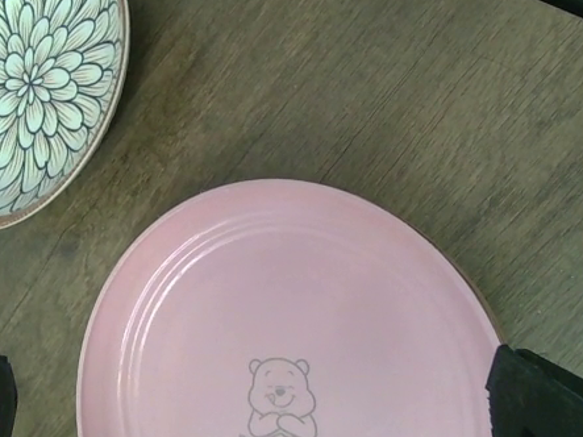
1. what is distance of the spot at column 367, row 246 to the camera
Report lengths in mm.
227 mm
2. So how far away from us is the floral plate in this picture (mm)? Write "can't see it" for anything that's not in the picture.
336 mm
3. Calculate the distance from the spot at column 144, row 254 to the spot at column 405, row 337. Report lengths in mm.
128 mm
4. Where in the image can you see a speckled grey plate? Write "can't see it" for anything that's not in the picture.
can't see it
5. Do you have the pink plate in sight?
yes
